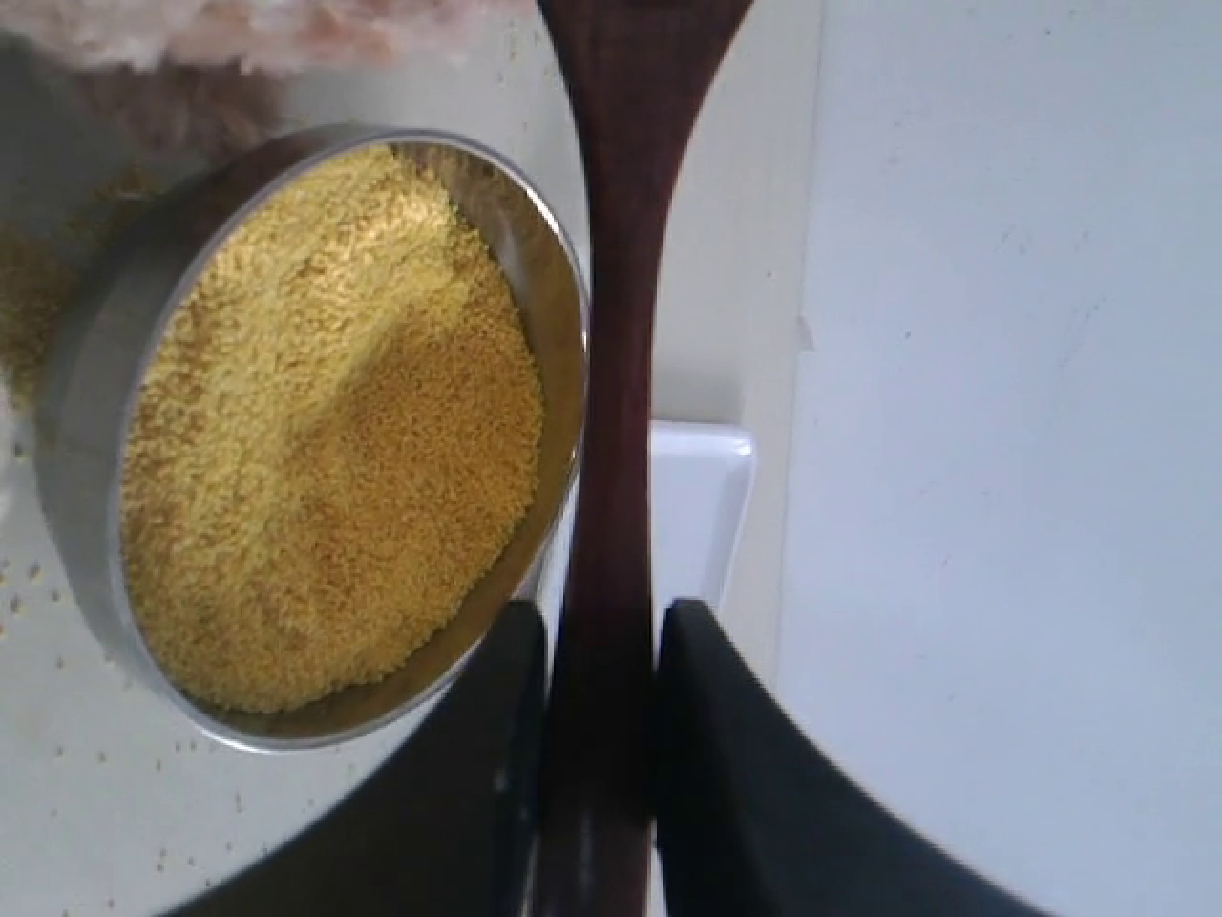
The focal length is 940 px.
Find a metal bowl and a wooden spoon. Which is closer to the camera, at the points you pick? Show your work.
Metal bowl: at (107, 335), depth ≈ 15.8 cm
Wooden spoon: at (638, 58), depth ≈ 10.5 cm
Comparison: 10.5 < 15.8
Closer: wooden spoon
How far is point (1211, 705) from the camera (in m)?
0.518
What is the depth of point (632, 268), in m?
0.105
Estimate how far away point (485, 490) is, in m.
0.264
